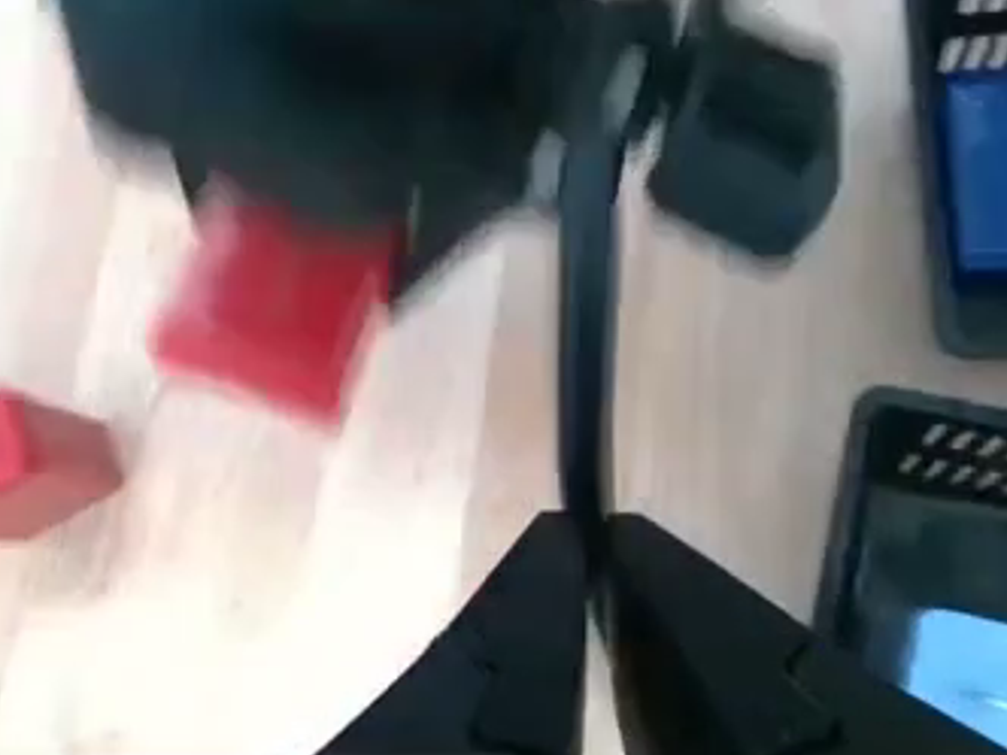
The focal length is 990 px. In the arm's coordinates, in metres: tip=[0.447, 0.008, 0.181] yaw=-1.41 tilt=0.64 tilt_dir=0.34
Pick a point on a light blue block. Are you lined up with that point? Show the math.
Light blue block: pixel (975, 671)
Going straight down, the gripper lands at: (616, 614)
Error right in the image ~ 0.079 m
Error up in the image ~ -0.015 m
Image right, in the arm's axes = (cos(yaw), sin(yaw)) = (cos(-1.41), sin(-1.41)) = (0.160, -0.987)
Image up, in the arm's axes = (-sin(yaw), cos(yaw)) = (0.987, 0.160)
Move = error right * image right + error up * image up = 0.079 * (0.160, -0.987) + (-0.015) * (0.987, 0.160) = (-0.002, -0.080) m
Target = tip + move = (0.447, 0.008) + (-0.002, -0.080) = (0.445, -0.072) m
Distance to move = sqrt((-0.002)**2 + (-0.080)**2) = 0.080 m
Lined up (within 0.02 m)? 0.080 >= 0.02, so no
